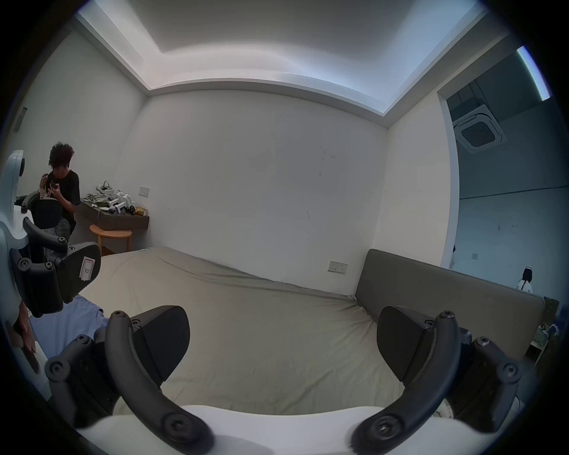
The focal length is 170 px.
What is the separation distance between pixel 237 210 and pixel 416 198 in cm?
147.3

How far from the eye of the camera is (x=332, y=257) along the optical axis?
1479mm

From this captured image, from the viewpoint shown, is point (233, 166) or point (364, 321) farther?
point (233, 166)

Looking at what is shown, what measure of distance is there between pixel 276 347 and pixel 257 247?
3.104ft

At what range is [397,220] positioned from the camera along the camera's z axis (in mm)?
1163

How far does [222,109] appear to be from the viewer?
4.693ft

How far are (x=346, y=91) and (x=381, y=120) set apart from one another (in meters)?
0.502

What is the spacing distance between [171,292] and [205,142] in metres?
1.408

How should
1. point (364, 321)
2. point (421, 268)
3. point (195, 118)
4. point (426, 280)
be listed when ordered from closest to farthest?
point (426, 280), point (421, 268), point (364, 321), point (195, 118)

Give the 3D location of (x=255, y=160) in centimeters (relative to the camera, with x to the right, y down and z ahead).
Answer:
(-26.7, -61.9, 145.0)

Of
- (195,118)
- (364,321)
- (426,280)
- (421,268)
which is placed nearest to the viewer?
(426,280)

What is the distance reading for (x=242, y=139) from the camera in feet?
4.734

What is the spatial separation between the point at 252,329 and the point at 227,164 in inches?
53.60

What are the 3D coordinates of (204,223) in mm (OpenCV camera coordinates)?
(-752, -41, 1455)

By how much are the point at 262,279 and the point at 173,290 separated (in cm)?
76.6

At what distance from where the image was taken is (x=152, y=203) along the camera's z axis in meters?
1.441

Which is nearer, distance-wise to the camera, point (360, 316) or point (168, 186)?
point (360, 316)

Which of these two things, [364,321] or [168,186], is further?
[168,186]

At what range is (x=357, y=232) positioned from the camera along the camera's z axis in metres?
1.477

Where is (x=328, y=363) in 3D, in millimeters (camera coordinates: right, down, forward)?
(186, 579, 550)

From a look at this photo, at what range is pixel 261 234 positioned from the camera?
146.5 cm

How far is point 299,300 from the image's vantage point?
117.0 cm

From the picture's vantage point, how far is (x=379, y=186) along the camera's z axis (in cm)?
147.1
